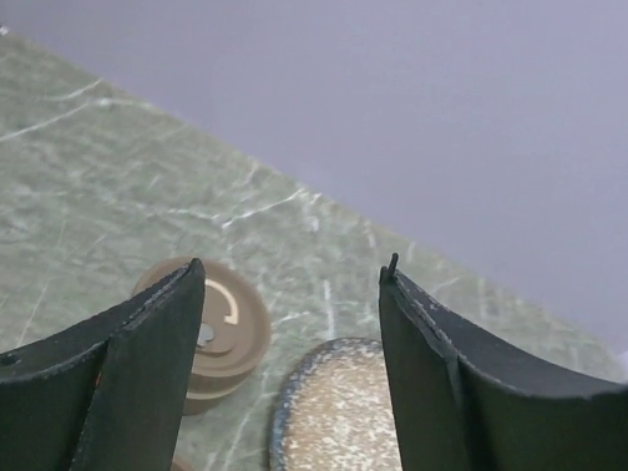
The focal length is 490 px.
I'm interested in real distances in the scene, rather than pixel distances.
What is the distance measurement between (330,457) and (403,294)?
368 millimetres

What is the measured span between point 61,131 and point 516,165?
0.589 meters

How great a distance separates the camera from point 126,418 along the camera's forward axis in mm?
90

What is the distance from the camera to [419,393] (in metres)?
0.098

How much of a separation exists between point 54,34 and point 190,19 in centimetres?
17.3

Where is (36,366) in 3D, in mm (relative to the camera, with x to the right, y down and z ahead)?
(-41, 19, 71)

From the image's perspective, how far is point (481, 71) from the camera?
0.603 meters

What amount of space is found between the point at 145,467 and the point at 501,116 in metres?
0.646

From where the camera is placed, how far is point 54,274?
1.351ft

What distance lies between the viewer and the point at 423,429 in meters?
0.096

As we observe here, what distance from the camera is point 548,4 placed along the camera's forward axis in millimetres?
546

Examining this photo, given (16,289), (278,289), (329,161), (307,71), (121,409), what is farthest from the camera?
(329,161)

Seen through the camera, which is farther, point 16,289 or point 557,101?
point 557,101

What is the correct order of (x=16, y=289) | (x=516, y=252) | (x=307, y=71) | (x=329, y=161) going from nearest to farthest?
(x=16, y=289) → (x=307, y=71) → (x=329, y=161) → (x=516, y=252)

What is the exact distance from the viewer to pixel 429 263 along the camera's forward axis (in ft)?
2.527

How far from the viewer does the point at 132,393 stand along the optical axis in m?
0.092

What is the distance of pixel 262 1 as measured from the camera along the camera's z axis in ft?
1.823

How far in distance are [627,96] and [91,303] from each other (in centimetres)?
66.9

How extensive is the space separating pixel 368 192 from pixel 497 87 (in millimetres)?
229

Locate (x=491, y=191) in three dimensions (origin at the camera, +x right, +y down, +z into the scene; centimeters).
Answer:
(26.4, -6.6, 72.4)

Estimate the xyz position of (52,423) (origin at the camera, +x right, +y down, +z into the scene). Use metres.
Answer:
(-0.034, 0.025, 0.064)

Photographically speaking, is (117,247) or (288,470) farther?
(117,247)

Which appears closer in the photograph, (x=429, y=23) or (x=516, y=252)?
(x=429, y=23)
